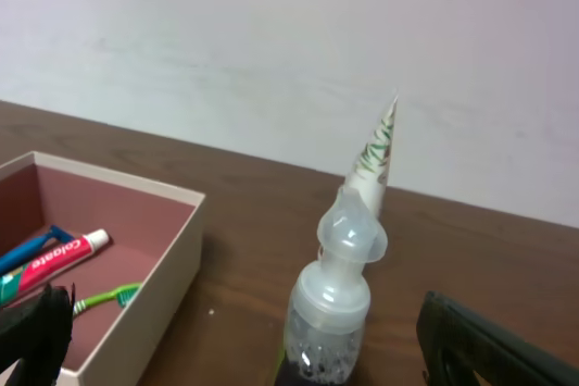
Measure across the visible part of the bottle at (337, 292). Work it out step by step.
Physical size ≈ 3.8 cm
Opposite edges: (297, 282), (369, 301)
Apparent size = √((369 − 297)² + (301 − 282)²) = 74 px
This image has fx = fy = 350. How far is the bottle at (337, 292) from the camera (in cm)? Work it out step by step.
Depth = focal length × physical size / apparent size = 350 × 3.8 / 74 = 18.0 cm
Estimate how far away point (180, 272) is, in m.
0.30
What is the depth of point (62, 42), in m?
0.62
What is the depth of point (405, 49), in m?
0.50
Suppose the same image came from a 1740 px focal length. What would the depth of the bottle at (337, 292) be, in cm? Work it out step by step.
Depth = focal length × physical size / apparent size = 1740 × 3.8 / 74 = 89.4 cm
